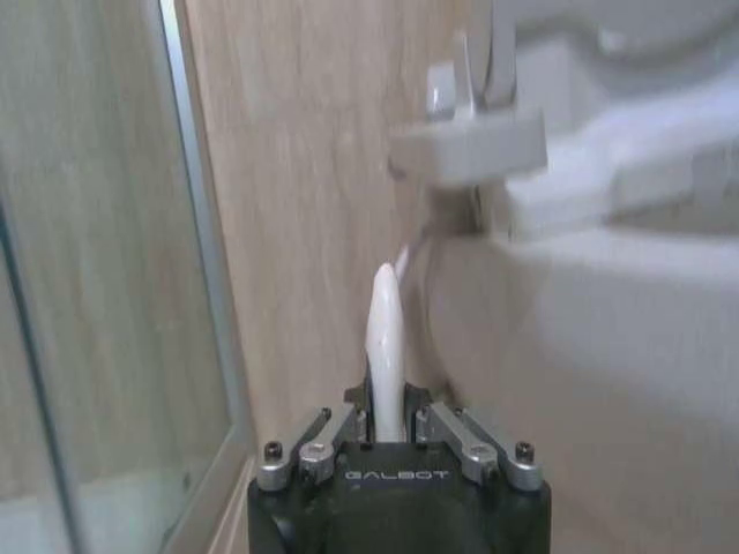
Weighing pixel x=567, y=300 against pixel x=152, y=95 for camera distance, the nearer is pixel x=567, y=300.
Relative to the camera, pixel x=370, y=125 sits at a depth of 65.5 cm.
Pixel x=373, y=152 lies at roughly 65.8 cm from the camera.
